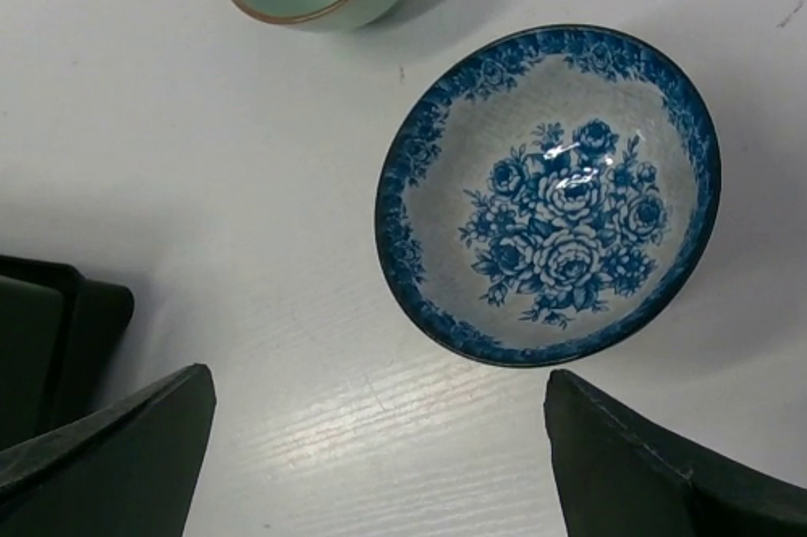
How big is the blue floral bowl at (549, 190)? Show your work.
Physical size ≈ 11.7 cm
Edges: (418, 326), (676, 67)
Size in pixels = sqrt((676 - 418)^2 + (326 - 67)^2) = 366 px
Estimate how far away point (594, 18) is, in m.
0.297
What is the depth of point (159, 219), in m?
0.404
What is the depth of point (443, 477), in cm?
29.8
